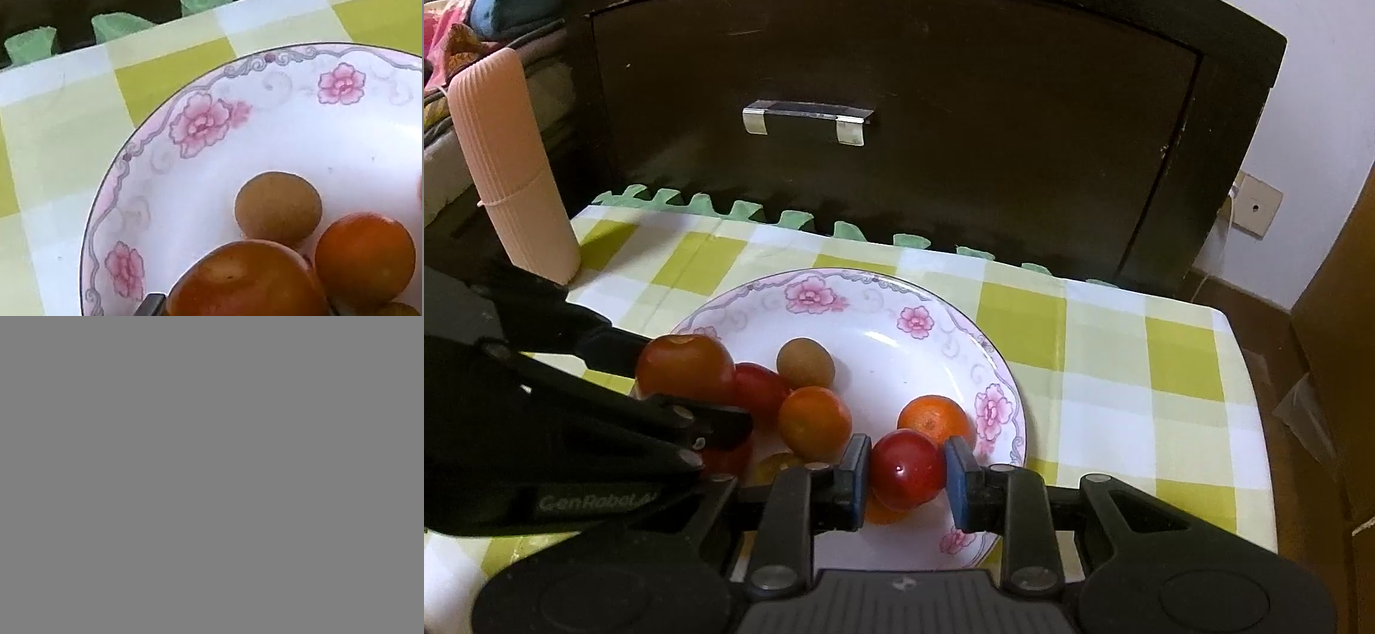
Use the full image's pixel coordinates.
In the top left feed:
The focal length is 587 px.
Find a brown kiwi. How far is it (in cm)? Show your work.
Position in the image: (279, 207)
Edges: (236, 198), (321, 218)
Apparent size = √((321 - 236)² + (218 - 198)²) = 87 px
Actual size ≈ 3.0 cm
Depth = focal length × actual size / apparent size = 587 × 3.0 / 87 = 20.2 cm
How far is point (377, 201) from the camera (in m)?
0.225
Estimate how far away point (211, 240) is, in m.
0.211
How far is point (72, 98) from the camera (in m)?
0.253
